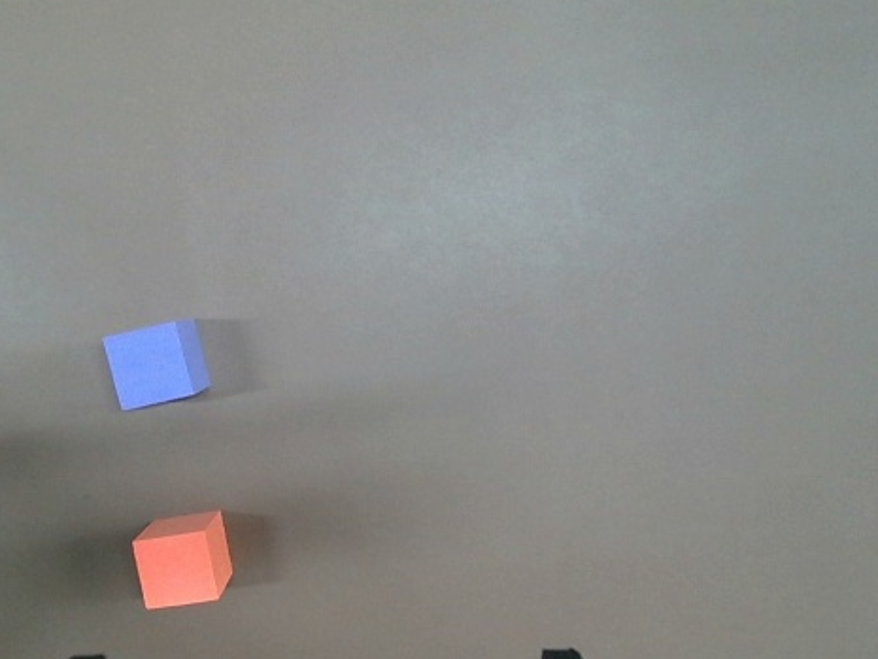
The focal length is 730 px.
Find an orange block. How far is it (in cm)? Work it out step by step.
Pixel: (184, 559)
Edges: (138, 567), (229, 553)
Apparent span = sqrt((229 - 138)^2 + (567 - 553)^2) = 92 px
Physical span: about 7.7 cm
Depth = focal length * physical span / apparent span = 730 * 7.7 / 92 = 61.1 cm
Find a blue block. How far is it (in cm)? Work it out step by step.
Pixel: (157, 361)
Edges: (112, 374), (203, 354)
Apparent span = sqrt((203 - 112)^2 + (374 - 354)^2) = 93 px
Physical span: about 7.3 cm
Depth = focal length * physical span / apparent span = 730 * 7.3 / 93 = 57.3 cm
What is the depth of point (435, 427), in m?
0.646
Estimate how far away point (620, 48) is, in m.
0.588
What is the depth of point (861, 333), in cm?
62.4
